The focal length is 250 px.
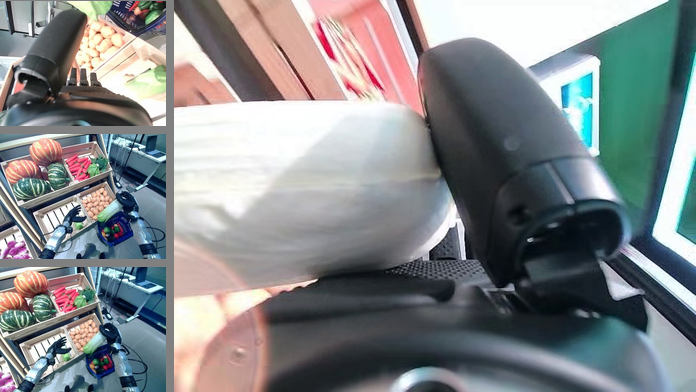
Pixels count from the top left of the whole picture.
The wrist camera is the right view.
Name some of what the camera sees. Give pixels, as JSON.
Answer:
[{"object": "white stalk", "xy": [296, 188]}]

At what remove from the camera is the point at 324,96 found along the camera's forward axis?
432 mm
